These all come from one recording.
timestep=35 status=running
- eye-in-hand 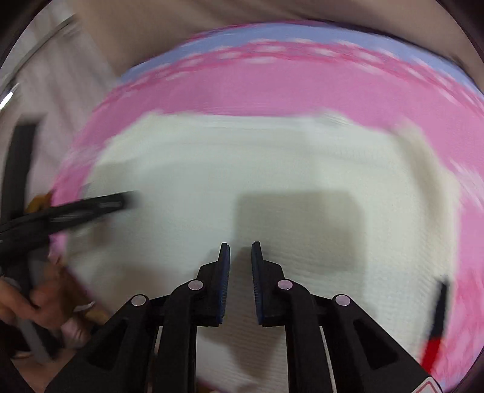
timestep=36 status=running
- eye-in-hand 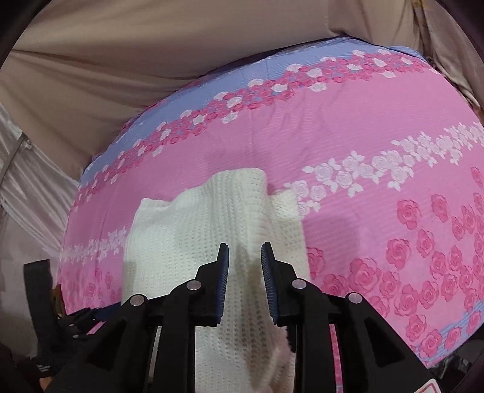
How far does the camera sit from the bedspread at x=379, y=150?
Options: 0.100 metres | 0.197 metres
0.197 metres
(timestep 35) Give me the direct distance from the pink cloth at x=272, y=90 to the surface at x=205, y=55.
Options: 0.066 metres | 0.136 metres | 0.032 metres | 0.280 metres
0.280 metres
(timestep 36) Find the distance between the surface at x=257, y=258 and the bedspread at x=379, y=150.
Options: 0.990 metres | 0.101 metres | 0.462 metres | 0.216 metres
0.216 metres
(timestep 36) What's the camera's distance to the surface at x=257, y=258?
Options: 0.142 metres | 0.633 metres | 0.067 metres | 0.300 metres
0.142 metres
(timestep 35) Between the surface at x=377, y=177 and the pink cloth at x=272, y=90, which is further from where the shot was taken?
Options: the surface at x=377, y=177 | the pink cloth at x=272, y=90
the pink cloth at x=272, y=90
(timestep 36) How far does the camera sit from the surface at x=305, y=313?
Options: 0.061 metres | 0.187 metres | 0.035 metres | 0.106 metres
0.061 metres
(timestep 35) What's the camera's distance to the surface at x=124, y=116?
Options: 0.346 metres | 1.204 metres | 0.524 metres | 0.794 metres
0.346 metres
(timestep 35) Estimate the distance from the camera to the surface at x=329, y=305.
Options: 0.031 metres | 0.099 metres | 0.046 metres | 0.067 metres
0.067 metres
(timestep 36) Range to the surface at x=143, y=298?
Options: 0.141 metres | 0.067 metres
0.067 metres
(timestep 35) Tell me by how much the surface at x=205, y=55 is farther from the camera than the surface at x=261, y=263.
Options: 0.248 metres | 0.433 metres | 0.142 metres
0.248 metres
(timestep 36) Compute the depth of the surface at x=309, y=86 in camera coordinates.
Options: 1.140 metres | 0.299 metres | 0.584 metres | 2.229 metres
0.299 metres
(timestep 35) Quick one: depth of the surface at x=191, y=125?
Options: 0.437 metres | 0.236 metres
0.236 metres
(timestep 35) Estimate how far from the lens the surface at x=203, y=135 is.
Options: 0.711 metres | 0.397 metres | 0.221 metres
0.221 metres
